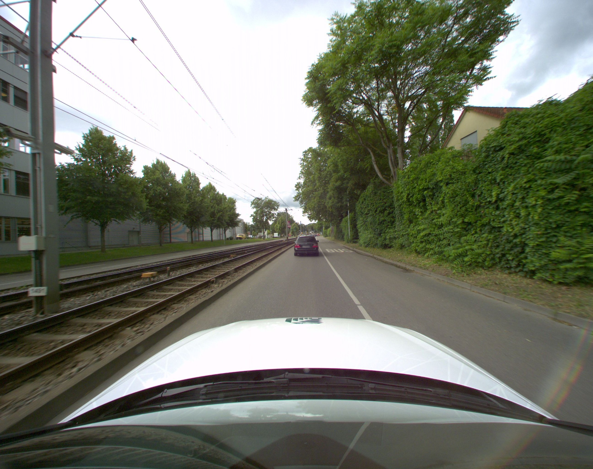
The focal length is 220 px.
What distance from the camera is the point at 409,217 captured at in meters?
11.3

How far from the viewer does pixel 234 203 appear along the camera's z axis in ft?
200

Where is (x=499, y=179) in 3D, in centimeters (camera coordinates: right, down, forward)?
(529, -142, 591)

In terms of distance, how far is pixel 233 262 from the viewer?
42.5 feet

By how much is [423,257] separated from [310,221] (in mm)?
33720

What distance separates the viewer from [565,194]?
14.8 ft

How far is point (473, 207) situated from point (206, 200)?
165 ft

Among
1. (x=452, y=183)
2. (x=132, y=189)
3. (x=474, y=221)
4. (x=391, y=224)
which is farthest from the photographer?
(x=132, y=189)

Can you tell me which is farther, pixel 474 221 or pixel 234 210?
pixel 234 210

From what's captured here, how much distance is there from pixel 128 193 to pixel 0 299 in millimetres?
19688

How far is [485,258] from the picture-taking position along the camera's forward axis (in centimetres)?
674

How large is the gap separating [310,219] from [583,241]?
40.8 m

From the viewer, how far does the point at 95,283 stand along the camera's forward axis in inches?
311

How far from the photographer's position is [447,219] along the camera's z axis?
822 centimetres

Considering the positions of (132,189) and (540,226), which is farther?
(132,189)

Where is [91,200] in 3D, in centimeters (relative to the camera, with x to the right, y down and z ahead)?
(-1895, -295, 2009)

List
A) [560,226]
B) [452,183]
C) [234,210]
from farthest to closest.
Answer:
[234,210]
[452,183]
[560,226]

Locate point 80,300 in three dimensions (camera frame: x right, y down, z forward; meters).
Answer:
(-5.46, 1.65, 5.51)

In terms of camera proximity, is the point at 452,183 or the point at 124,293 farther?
the point at 452,183

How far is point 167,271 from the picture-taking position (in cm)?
983

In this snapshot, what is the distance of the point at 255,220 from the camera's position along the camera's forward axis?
73.8 metres

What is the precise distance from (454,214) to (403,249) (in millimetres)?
6075

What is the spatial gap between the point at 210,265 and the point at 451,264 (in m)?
11.0
